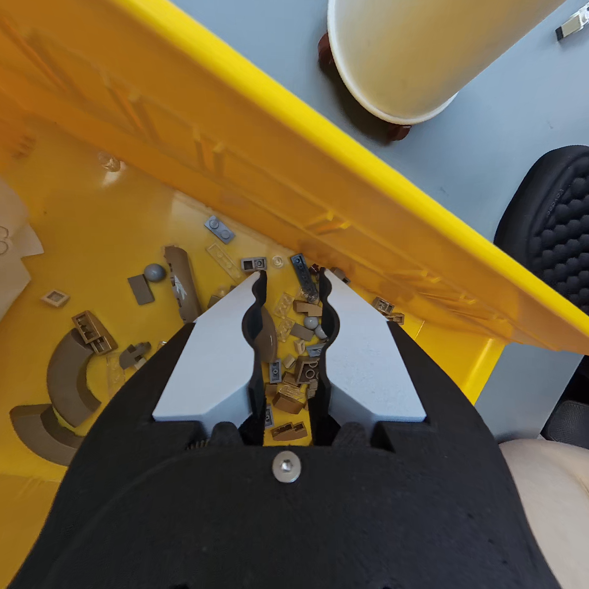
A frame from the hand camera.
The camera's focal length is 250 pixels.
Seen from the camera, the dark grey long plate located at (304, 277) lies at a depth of sixteen centimetres.
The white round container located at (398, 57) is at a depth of eleven centimetres.
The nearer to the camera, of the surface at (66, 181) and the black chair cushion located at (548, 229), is the surface at (66, 181).
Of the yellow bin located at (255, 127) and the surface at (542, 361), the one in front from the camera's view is the yellow bin located at (255, 127).
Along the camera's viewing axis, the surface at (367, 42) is twelve centimetres out.
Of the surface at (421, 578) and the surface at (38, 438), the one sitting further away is the surface at (38, 438).
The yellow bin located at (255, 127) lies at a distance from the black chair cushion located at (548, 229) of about twenty-five centimetres.
